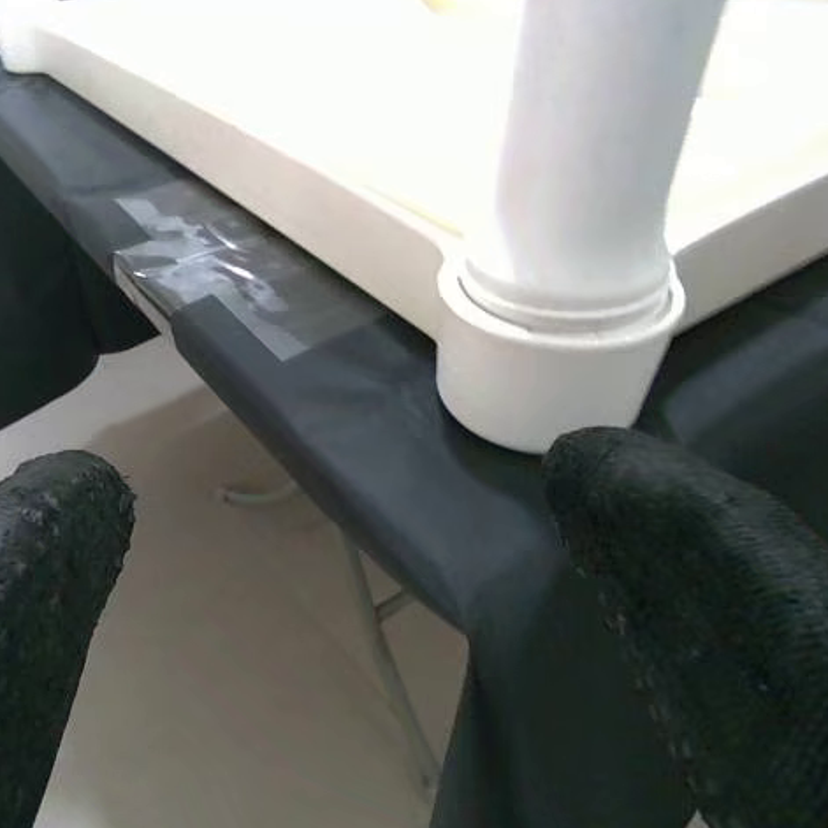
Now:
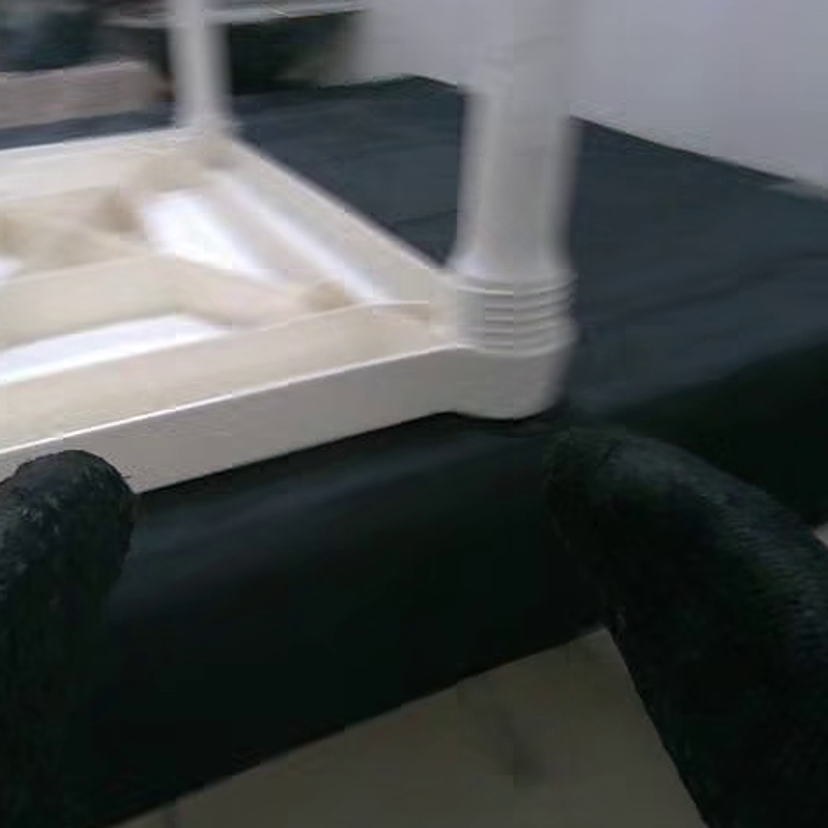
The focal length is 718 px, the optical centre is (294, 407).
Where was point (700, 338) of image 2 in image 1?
out of view
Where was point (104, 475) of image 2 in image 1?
on the gripper
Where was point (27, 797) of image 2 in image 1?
on the gripper
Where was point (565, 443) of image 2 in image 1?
on the gripper
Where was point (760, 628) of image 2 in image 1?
on the gripper
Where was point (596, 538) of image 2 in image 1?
on the gripper
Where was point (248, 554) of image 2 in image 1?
out of view
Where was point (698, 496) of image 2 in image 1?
on the gripper
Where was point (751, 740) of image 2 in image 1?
on the gripper
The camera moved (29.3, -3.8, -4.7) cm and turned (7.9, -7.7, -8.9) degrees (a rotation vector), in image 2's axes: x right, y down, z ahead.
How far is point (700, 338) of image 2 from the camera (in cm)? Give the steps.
Match in image 1: out of view, so can't triangulate
Depth by eye: about 38.7 cm
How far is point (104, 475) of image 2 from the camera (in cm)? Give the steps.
Match in image 1: it moves with the camera, so can't triangulate
Depth by eye: about 9.3 cm
